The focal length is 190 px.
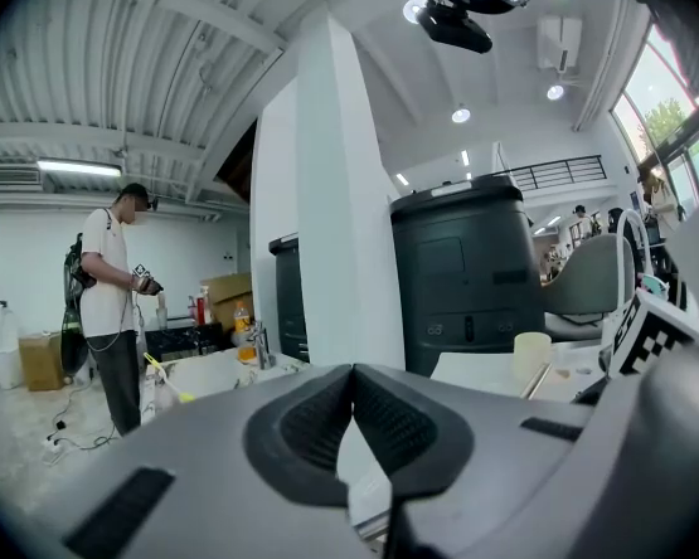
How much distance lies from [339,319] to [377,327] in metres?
0.099

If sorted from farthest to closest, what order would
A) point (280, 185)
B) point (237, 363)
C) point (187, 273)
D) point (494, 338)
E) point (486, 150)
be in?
point (486, 150) → point (187, 273) → point (280, 185) → point (237, 363) → point (494, 338)

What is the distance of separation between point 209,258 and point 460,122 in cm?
688.5

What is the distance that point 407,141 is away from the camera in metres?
4.776

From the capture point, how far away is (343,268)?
461 millimetres

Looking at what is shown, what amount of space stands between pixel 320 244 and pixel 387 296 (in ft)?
0.779

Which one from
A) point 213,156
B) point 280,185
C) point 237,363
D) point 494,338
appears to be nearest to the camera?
point 494,338

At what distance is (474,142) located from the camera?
415.7cm

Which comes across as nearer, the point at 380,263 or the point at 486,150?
the point at 380,263

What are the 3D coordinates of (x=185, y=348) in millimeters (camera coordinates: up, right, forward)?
(-433, -1012, 933)

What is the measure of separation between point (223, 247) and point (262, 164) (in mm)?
2750

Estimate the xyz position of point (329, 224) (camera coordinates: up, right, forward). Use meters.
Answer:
(0.143, -0.053, 0.483)

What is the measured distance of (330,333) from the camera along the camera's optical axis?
496mm

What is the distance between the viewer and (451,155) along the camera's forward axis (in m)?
4.648

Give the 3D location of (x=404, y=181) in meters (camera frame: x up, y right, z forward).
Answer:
(3.284, 1.865, 5.812)

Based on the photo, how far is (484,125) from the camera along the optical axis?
3676 millimetres

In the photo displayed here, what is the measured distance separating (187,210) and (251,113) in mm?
2283

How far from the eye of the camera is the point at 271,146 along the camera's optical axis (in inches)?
51.51

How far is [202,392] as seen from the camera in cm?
48.3

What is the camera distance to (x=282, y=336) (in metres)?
1.072

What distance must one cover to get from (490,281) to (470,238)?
151mm

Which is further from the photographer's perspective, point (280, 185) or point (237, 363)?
point (280, 185)

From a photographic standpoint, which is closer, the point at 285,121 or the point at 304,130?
the point at 304,130
